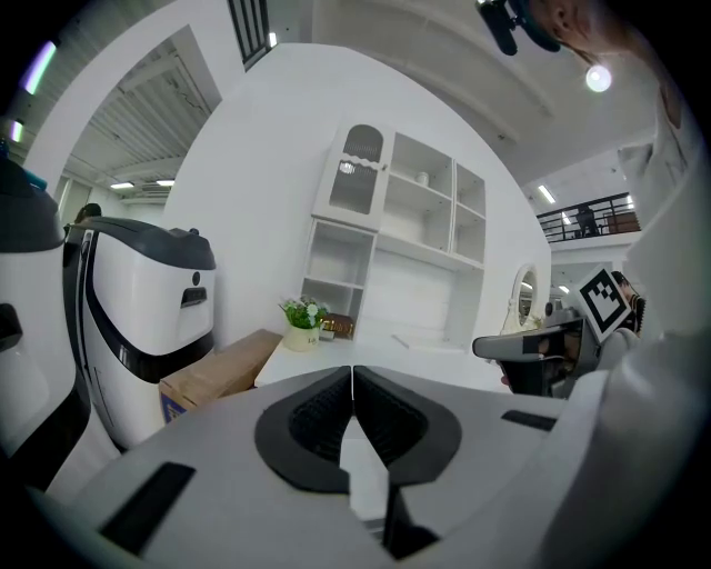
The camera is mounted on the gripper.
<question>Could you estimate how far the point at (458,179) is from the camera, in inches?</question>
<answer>Maybe 36.7 inches.</answer>
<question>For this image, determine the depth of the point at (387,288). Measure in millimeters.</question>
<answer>I'd estimate 970 millimeters.</answer>
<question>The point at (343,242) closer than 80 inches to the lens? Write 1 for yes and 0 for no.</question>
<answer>1</answer>
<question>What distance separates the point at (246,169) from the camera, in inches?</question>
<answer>Estimated at 31.0 inches.</answer>
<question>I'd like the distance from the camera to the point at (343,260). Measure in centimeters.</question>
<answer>The point at (343,260) sits about 92.4 centimeters away.</answer>
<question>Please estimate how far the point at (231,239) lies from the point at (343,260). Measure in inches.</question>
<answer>About 25.4 inches, straight-line.</answer>
